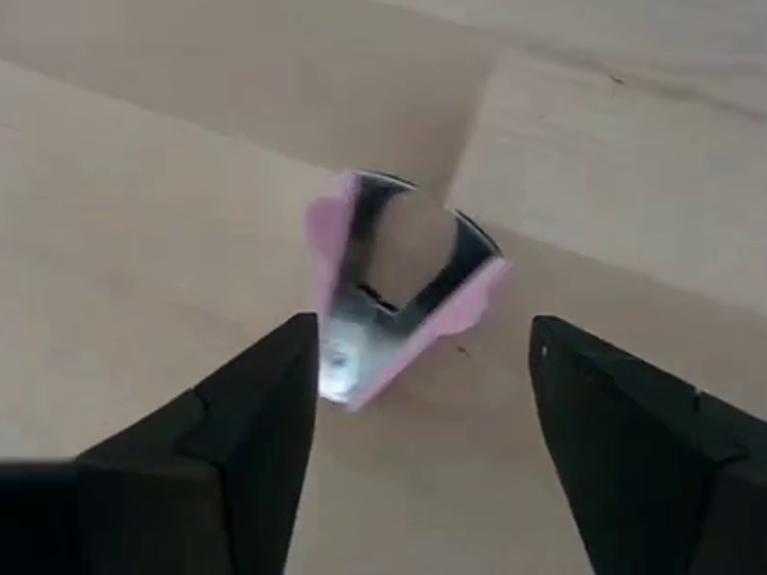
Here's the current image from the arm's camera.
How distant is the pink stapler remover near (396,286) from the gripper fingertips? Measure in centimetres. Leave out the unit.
3.7
